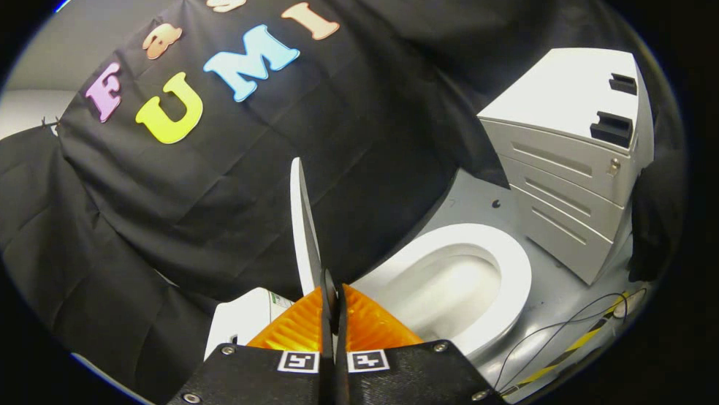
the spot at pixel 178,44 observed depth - 628 mm
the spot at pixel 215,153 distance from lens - 856 mm
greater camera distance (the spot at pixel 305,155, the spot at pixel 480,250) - the spot at pixel 305,155
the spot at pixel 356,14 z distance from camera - 849 mm
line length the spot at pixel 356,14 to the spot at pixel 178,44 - 914 mm
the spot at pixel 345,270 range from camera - 1240 mm
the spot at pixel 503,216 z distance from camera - 1004 mm
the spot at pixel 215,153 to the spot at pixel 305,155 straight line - 397 mm
